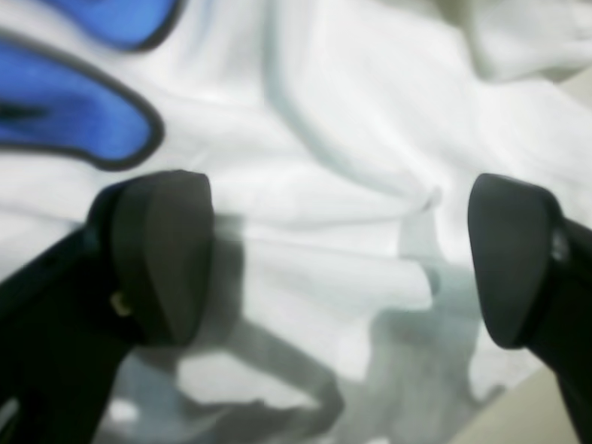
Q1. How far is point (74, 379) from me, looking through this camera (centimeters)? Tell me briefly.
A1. Relative to the camera, point (74, 379) sits at a depth of 7.3 centimeters.

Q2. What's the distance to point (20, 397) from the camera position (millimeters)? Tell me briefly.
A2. From the lens, point (20, 397) is about 64 millimeters away.

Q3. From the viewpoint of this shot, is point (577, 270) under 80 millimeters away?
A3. yes

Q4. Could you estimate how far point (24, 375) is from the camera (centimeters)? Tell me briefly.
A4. Looking through the camera, point (24, 375) is about 6.4 centimeters away.

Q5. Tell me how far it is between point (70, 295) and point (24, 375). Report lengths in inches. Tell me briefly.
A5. The real-world distance between point (70, 295) and point (24, 375) is approximately 0.5 inches.

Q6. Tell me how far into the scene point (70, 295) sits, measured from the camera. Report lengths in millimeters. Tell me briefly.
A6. Relative to the camera, point (70, 295) sits at a depth of 71 millimeters.

